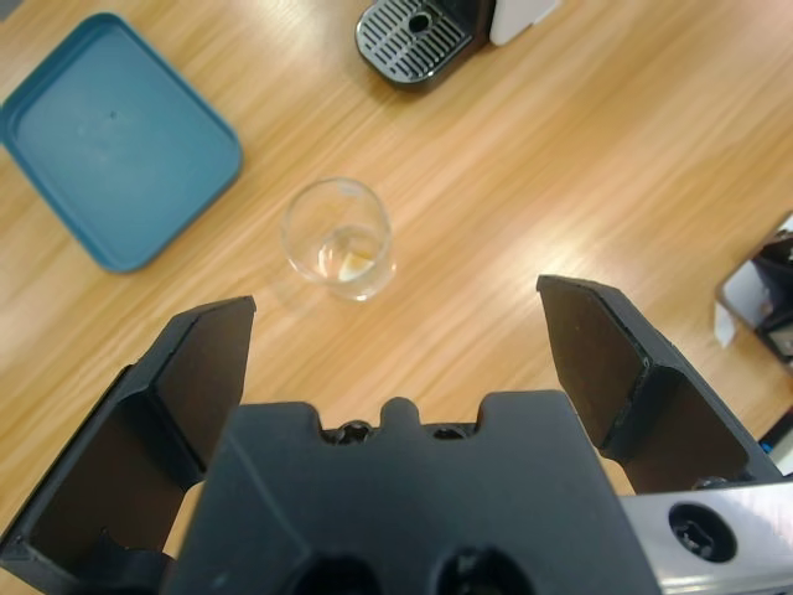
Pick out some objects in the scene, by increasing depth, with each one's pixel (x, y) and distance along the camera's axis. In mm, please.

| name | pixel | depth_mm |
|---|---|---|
| black coffee machine | [413, 44] | 304 |
| clear glass cup | [336, 233] | 321 |
| blue tray | [124, 151] | 337 |

